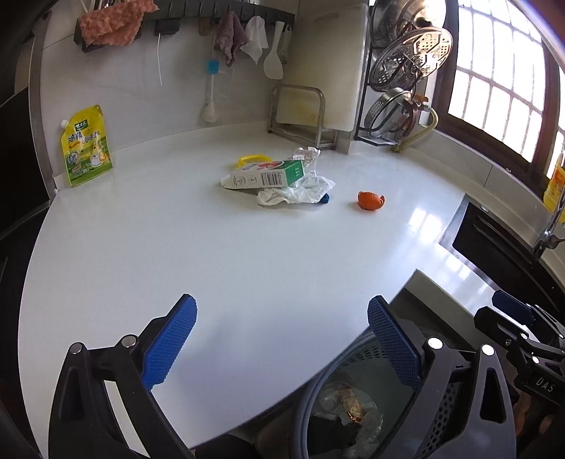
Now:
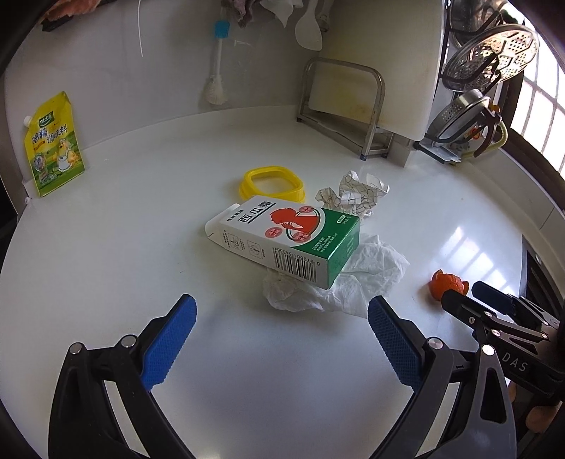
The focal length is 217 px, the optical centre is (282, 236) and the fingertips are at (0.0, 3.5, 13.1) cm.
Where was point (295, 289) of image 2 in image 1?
[273, 193]
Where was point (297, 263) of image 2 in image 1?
[272, 176]
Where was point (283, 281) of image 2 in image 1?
[266, 190]
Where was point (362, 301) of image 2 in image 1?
[308, 196]
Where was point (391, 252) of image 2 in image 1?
[323, 178]
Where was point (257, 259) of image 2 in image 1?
[253, 185]
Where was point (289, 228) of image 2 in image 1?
[267, 166]
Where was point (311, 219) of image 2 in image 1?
[277, 163]
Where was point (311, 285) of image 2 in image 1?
[280, 189]
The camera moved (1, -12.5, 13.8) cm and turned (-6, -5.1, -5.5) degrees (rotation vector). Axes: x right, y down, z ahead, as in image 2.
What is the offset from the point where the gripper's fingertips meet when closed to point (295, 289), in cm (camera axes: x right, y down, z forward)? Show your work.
Same point in image 1: (273, 193)
Lens distortion: small
Corrected for the turn = (273, 193) rotated by (6, 5.1, 5.5) degrees = (298, 169)
Shift in y = 169 - 289 = -120 px
Pixels from centre = 169 - 236 = -67 px
Depth = (focal length × move down - pixels from centre × move ahead) / shift = (217 × (-12.5) - (-67) × 13.8) / (-120) = (-2712.5 - (-924.6)) / (-120) = -1787.9 / (-120) = 14.9 cm
Right of the camera = (x - centre x) × depth / focal length = (295 - 282) × 14.9 / 217 = 0.9 cm
Down from the camera = (y - centre y) × depth / focal length = (289 - 236) × 14.9 / 217 = 3.6 cm
Offset = (right, down, depth) - fingertips = (0.9, 3.6, 14.9) - (0.0, 3.5, 13.1) = (0.9, 0.1, 1.8) cm
Between the fingers? no
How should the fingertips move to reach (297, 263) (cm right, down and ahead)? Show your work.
Same point in image 1: (272, 176)
Lens distortion: small
Corrected for the turn = (272, 176) rotated by (6, 5.1, 5.5) degrees = (298, 151)
Shift in y = 151 - 263 = -112 px
Pixels from centre = 151 - 236 = -85 px
Depth = (focal length × move down - pixels from centre × move ahead) / shift = (217 × (-12.5) - (-85) × 13.8) / (-112) = (-2712.5 - (-1173)) / (-112) = -1539.5 / (-112) = 13.7 cm
Right of the camera = (x - centre x) × depth / focal length = (297 - 282) × 13.7 / 217 = 0.9 cm
Down from the camera = (y - centre y) × depth / focal length = (263 - 236) × 13.7 / 217 = 1.7 cm
Offset = (right, down, depth) - fingertips = (0.9, 1.7, 13.7) - (0.0, 3.5, 13.1) = (0.9, -1.8, 0.6) cm
Between the fingers? maybe
